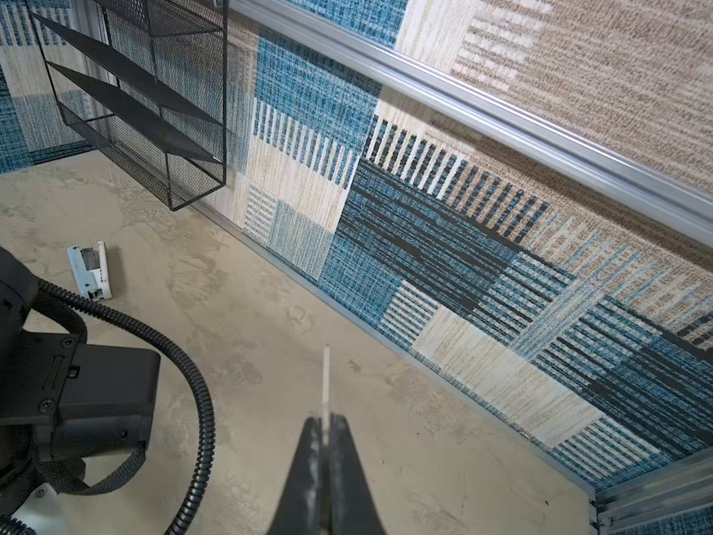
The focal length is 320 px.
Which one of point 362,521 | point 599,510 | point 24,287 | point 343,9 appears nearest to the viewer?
point 362,521

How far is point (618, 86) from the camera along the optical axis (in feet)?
1.078

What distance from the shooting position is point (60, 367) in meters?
0.178

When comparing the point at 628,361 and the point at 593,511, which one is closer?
the point at 628,361

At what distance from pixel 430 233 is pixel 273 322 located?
28.3 centimetres

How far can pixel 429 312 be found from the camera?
559mm

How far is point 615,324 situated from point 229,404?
0.499 m

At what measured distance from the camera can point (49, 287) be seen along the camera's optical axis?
196 millimetres

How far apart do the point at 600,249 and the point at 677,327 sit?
116 millimetres

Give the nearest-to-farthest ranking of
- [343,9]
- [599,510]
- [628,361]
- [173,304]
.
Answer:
[343,9] < [628,361] < [173,304] < [599,510]

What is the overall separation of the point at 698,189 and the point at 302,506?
44.9cm

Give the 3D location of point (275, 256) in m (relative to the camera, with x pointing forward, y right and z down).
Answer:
(0.664, -0.171, -0.022)

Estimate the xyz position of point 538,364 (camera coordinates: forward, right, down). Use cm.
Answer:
(51.0, 26.3, 13.1)

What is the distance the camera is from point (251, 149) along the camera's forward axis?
57.8 centimetres

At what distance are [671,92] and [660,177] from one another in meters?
0.074

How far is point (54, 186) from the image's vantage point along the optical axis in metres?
0.572

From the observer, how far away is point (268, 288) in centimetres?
57.9

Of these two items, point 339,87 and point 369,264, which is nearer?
point 339,87

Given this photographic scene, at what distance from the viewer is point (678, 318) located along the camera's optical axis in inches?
15.90

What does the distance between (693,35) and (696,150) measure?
94 millimetres

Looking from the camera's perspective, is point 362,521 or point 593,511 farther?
point 593,511

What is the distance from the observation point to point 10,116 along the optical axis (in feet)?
1.875

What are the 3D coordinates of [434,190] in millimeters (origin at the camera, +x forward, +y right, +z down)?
(464, 106, -101)
